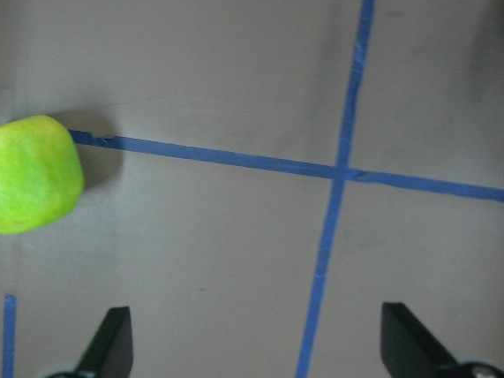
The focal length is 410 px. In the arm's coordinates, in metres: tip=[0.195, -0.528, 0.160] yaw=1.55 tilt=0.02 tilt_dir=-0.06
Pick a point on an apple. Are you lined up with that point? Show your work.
Apple: pixel (12, 175)
Where the gripper would land: (239, 212)
Offset right in the picture ≈ -0.142 m
Offset up in the picture ≈ 0.042 m
Picture right, in the arm's axes = (cos(yaw), sin(yaw)) = (cos(1.55), sin(1.55)) = (0.021, 1.000)
Picture up, in the arm's axes = (-sin(yaw), cos(yaw)) = (-1.000, 0.021)
Move = offset right * picture right + offset up * picture up = -0.142 * (0.021, 1.000) + 0.042 * (-1.000, 0.021) = (-0.045, -0.141) m
Target = tip + move = (0.195, -0.528) + (-0.045, -0.141) = (0.150, -0.669) m
Distance to move = sqrt((-0.045)^2 + (-0.141)^2) = 0.148 m
Lined up (within 0.02 m)? 0.148 >= 0.02, so no
